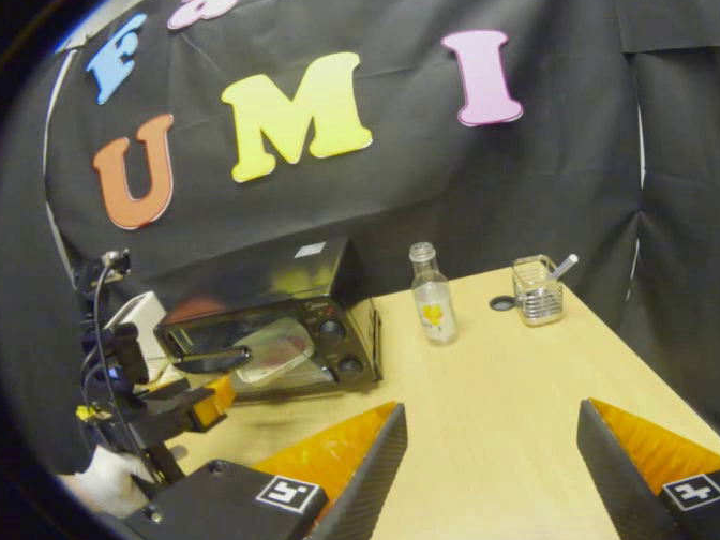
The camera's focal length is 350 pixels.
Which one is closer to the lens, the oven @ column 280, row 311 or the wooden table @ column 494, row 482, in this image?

Comparing how far the oven @ column 280, row 311 and the wooden table @ column 494, row 482 are from the camera, the nearer is the wooden table.

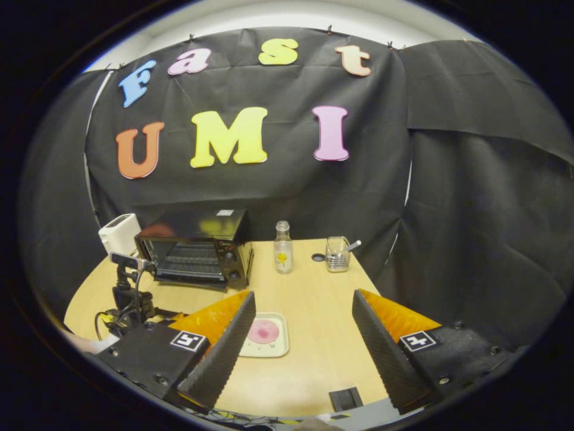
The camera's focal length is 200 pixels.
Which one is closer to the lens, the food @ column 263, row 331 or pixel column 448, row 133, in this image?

Comparing how far the food @ column 263, row 331 and pixel column 448, row 133 are from the camera, the nearer is the food @ column 263, row 331.

